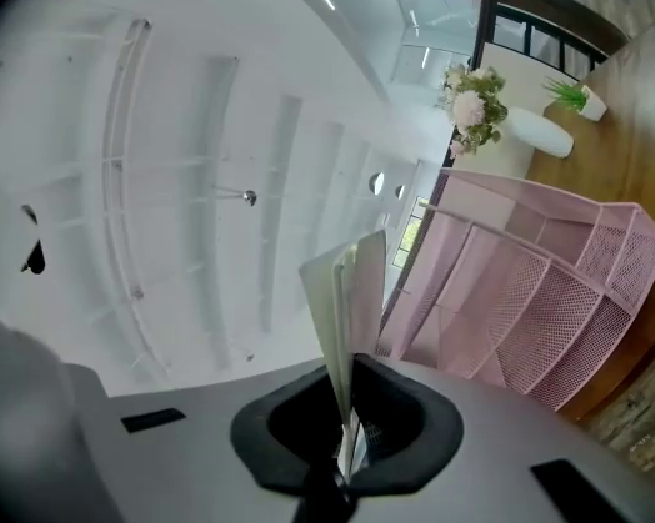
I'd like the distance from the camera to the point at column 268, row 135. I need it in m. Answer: 2.619 metres.
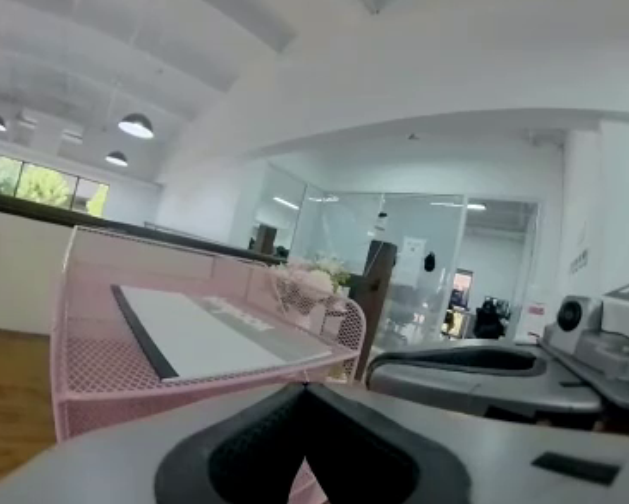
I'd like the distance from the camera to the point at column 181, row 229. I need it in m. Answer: 4.234 metres.
